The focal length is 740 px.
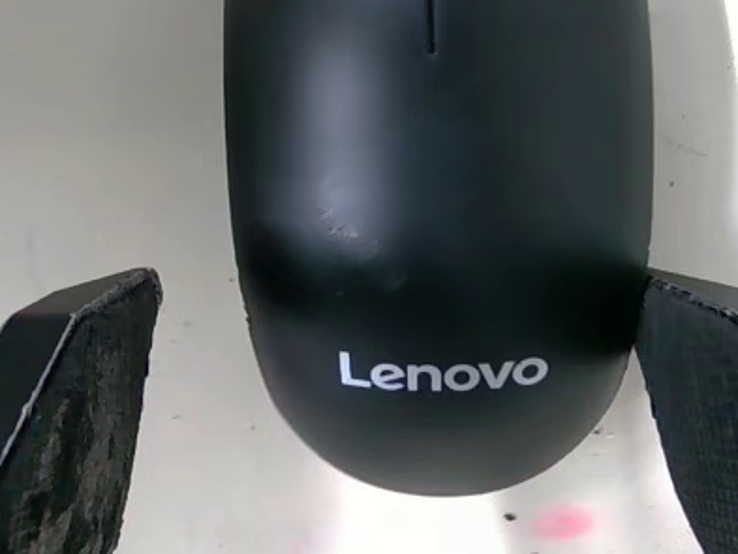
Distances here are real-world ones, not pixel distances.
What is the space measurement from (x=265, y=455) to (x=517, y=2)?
0.271 ft

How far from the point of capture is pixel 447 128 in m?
0.091

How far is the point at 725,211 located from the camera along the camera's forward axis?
119 millimetres

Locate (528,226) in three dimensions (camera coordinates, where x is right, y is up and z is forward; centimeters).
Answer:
(2.0, 0.6, 9.3)

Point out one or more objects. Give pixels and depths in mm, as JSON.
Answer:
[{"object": "glossy black mouse cover", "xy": [440, 156], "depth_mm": 91}]

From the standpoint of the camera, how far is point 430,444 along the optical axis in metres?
0.100

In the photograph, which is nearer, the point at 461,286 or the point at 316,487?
the point at 461,286

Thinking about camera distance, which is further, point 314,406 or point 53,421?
point 314,406

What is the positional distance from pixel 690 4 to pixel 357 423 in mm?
86

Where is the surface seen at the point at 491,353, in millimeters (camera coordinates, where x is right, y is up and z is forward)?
(15, -10, 93)

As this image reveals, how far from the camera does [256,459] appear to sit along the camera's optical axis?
126mm

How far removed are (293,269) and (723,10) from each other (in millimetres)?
83

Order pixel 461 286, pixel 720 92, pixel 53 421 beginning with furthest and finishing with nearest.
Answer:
pixel 720 92 → pixel 461 286 → pixel 53 421

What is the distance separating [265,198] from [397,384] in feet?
0.100

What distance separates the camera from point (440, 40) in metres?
0.091

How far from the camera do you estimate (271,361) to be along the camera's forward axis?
4.16 inches

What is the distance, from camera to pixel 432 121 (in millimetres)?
91

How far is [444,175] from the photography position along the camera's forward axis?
0.299 feet
